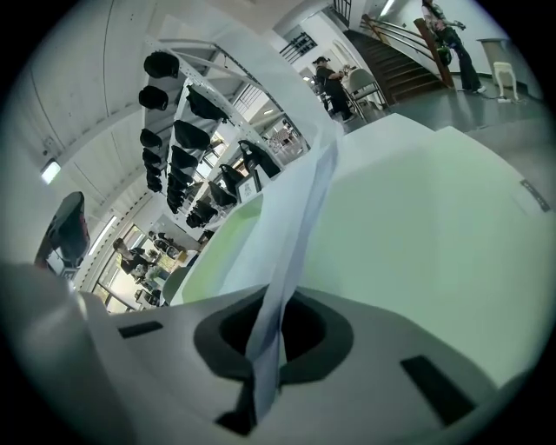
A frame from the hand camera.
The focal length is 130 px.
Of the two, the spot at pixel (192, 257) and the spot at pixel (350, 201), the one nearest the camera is the spot at pixel (350, 201).
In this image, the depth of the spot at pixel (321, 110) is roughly 0.71 metres.
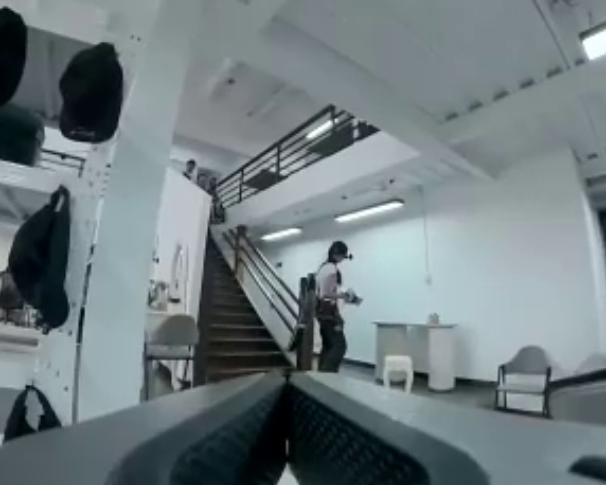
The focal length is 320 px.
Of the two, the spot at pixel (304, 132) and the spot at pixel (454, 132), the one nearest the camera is the spot at pixel (454, 132).
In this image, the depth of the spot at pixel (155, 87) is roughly 1.18 metres.
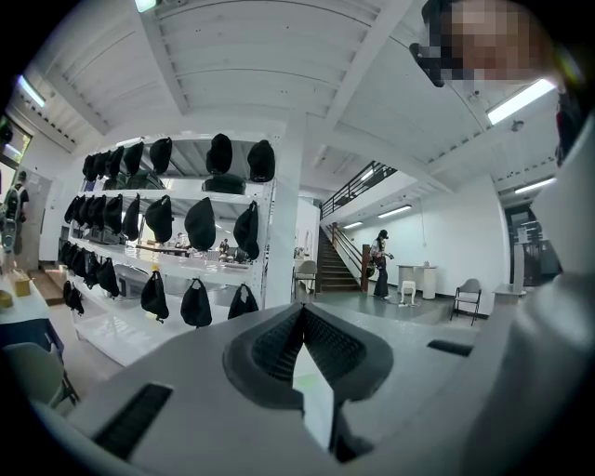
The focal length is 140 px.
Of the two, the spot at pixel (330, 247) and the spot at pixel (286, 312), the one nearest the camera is the spot at pixel (286, 312).
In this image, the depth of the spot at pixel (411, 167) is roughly 1.75 metres.
